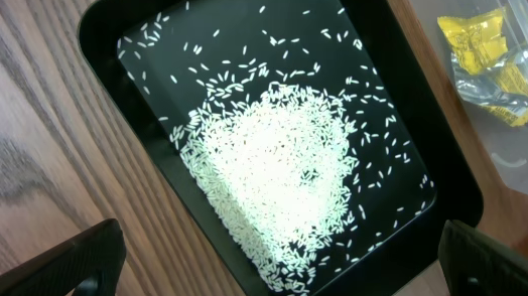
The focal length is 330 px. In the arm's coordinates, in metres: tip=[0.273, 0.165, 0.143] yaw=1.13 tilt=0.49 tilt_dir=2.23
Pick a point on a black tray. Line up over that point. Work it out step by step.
Black tray: at (381, 272)
Going straight down, the gripper lands at: (235, 162)
Offset right in the picture ~ 0.113 m
Offset up in the picture ~ -0.088 m
Picture right, in the arm's axes = (cos(yaw), sin(yaw)) = (cos(1.13), sin(1.13)) = (0.427, 0.904)
Picture up, in the arm's axes = (-sin(yaw), cos(yaw)) = (-0.904, 0.427)
Move = offset right * picture right + offset up * picture up = 0.113 * (0.427, 0.904) + (-0.088) * (-0.904, 0.427) = (0.128, 0.065) m
Target = tip + move = (0.273, 0.165) + (0.128, 0.065) = (0.401, 0.230) m
Length of the move = sqrt(0.128**2 + 0.065**2) = 0.144 m
Already lined up (within 0.02 m)? 0.144 >= 0.02, so no
